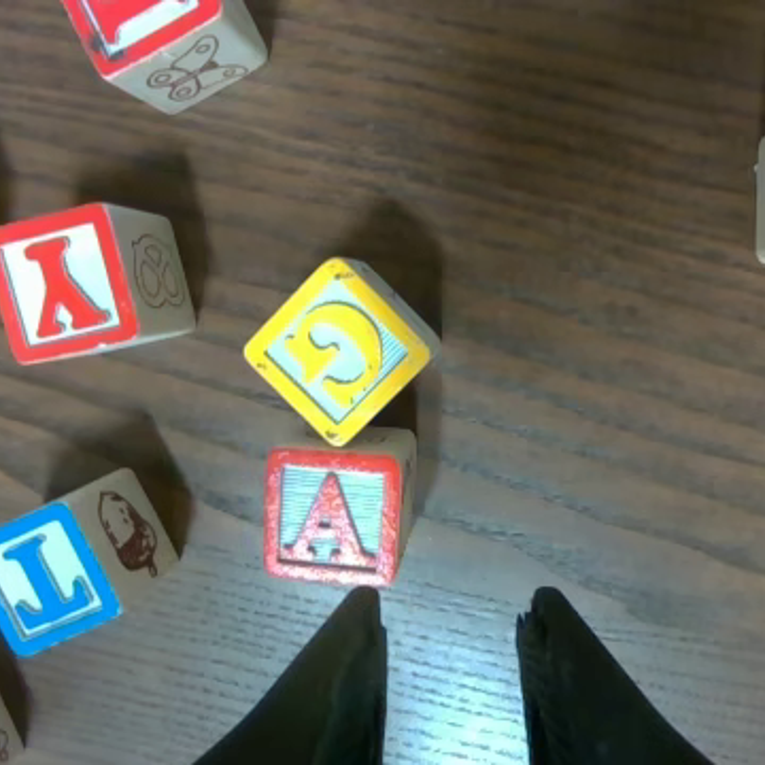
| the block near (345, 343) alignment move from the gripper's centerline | 2cm left, 2cm up |
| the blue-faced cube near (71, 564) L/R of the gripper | left |
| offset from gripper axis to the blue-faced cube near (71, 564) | 9cm left, 3cm down |
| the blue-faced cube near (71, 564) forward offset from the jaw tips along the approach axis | 5cm |
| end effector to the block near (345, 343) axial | 6cm |
